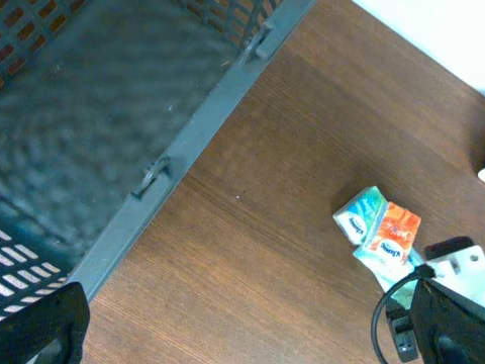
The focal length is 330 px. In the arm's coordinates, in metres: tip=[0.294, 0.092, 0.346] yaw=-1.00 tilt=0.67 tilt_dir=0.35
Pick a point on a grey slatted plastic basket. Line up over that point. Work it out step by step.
Grey slatted plastic basket: pixel (80, 134)
Spot straight below the gripper: (206, 257)
Offset right in the picture ≈ -0.166 m
Offset up in the picture ≈ 0.151 m
Picture right, in the arm's axes = (cos(yaw), sin(yaw)) = (cos(-1.00), sin(-1.00)) = (0.540, -0.841)
Picture up, in the arm's axes = (-sin(yaw), cos(yaw)) = (0.841, 0.540)
Move = offset right * picture right + offset up * picture up = -0.166 * (0.540, -0.841) + 0.151 * (0.841, 0.540) = (0.037, 0.221) m
Target = tip + move = (0.294, 0.092) + (0.037, 0.221) = (0.331, 0.313) m
Length of the move = sqrt(0.037^2 + 0.221^2) = 0.224 m
Lined up before moving (within 0.02 m)? 0.224 >= 0.02, so no
